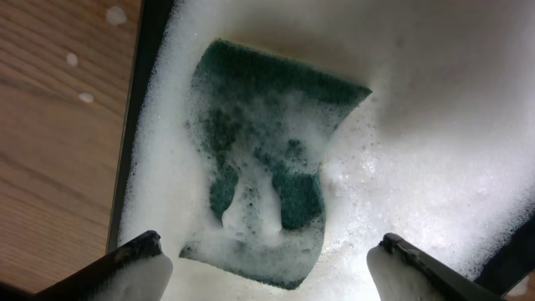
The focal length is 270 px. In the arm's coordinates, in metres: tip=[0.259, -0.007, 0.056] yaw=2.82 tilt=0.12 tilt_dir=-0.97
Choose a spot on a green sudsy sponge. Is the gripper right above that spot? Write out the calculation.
Green sudsy sponge: at (263, 159)
Going straight down, the gripper lands at: (274, 195)
Gap right in the picture ~ -0.006 m
Gap up in the picture ~ 0.017 m
Picture right, in the arm's axes = (cos(yaw), sin(yaw)) = (cos(2.82), sin(2.82)) = (-0.949, 0.316)
Picture up, in the arm's axes = (-sin(yaw), cos(yaw)) = (-0.316, -0.949)
Move = gap right * picture right + gap up * picture up = -0.006 * (-0.949, 0.316) + 0.017 * (-0.316, -0.949) = (0.000, -0.018) m
Goal = tip + move = (0.259, -0.007) + (0.000, -0.018) = (0.259, -0.025) m
Distance to move = sqrt(0.000**2 + (-0.018)**2) = 0.018 m
Lined up (within 0.02 m)? 0.018 < 0.02, so yes
